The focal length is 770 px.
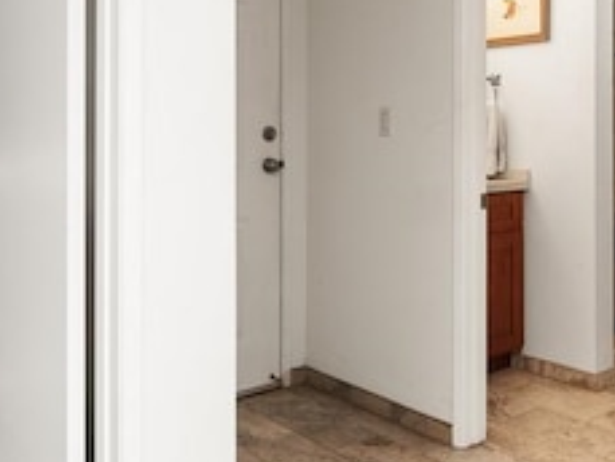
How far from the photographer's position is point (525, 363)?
382 cm

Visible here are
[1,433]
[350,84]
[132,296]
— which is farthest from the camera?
[350,84]

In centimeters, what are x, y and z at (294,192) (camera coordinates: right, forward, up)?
(-6, 351, 19)

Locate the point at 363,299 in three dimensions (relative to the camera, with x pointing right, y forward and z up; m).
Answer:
(0.24, 3.27, -0.28)

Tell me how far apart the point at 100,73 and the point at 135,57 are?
0.08 meters

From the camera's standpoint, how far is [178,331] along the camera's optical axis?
1.57 m

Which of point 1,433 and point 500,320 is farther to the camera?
point 500,320

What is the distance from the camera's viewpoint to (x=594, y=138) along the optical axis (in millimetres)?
3486

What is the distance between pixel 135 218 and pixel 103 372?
307mm

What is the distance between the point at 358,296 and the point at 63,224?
6.34ft

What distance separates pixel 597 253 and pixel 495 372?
76cm

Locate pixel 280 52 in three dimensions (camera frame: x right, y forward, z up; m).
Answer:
(-0.12, 3.39, 0.81)

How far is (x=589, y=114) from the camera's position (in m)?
3.48

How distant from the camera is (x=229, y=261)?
165 cm

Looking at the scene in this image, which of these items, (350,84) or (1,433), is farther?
(350,84)

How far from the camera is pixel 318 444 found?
9.65ft

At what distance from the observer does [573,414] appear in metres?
3.22

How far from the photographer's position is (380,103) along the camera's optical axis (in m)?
3.10

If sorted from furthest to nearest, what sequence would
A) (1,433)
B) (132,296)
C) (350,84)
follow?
(350,84) → (1,433) → (132,296)

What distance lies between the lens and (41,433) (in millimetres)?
1633

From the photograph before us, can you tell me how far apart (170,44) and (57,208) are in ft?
1.29

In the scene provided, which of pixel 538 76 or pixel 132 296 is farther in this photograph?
pixel 538 76

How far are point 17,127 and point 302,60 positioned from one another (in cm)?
198
